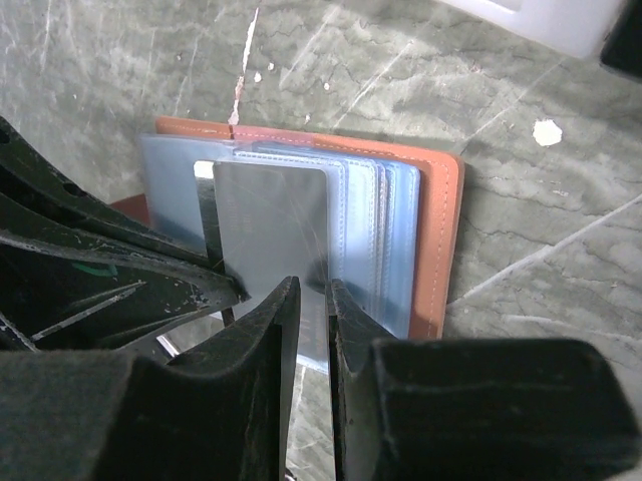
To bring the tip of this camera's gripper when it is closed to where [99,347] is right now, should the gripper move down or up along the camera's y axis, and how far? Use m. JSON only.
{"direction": "down", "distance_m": 0.030}

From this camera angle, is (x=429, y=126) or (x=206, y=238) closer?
(x=429, y=126)

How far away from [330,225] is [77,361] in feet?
0.369

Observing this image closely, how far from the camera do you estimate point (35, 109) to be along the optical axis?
30.7 cm

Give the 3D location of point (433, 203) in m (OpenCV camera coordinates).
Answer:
(0.033, -0.011, 0.124)

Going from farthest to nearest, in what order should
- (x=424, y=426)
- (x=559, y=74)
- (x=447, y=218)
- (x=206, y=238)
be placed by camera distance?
(x=206, y=238)
(x=447, y=218)
(x=559, y=74)
(x=424, y=426)

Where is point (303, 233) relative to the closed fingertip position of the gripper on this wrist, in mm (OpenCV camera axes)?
(-6, -18, 0)

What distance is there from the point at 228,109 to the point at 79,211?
0.249 ft

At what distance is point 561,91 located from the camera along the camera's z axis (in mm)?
102

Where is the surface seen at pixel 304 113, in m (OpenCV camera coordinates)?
(-0.009, -0.048, 0.154)

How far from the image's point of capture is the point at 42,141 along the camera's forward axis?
0.317 m

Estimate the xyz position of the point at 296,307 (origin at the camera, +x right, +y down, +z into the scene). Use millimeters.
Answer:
(-11, 24, 139)

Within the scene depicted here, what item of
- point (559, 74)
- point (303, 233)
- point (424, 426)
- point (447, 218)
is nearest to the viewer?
point (424, 426)

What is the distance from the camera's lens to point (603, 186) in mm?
103

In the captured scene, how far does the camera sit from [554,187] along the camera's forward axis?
4.32 inches

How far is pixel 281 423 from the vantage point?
0.098m

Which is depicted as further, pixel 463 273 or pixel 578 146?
pixel 463 273

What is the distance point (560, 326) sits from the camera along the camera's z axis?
0.118 m

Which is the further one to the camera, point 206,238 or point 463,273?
point 206,238

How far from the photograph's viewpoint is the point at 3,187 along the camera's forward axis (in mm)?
149

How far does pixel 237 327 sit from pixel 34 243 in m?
0.094

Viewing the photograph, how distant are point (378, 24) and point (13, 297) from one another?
0.544 ft

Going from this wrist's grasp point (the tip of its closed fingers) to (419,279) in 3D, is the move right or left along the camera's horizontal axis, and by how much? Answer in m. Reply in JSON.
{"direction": "right", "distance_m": 0.034}

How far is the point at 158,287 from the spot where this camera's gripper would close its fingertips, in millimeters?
67

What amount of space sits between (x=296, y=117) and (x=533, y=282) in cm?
10.4

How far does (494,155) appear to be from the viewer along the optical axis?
4.59 inches

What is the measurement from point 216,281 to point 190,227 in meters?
0.032
